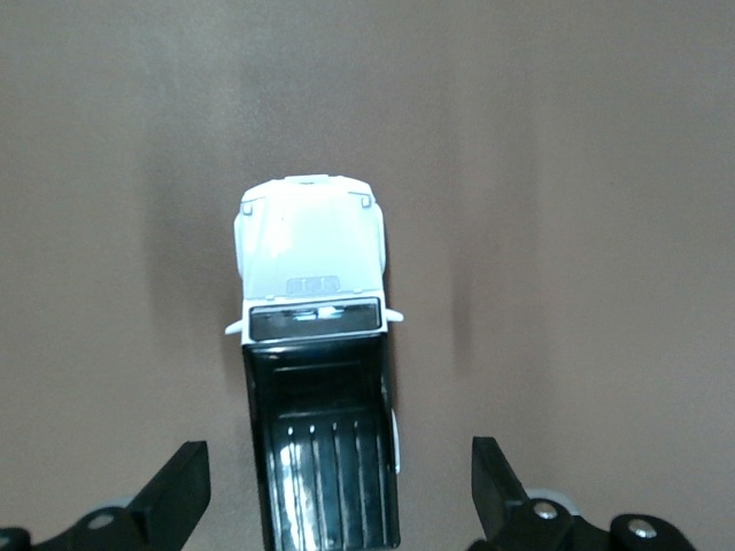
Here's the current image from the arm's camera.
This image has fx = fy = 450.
**Question:** The toy @ x=310, y=235 — how much sideways and how much up or down to line up? Give it in mm.
**Answer:** 10 millimeters to the left and 78 millimeters up.

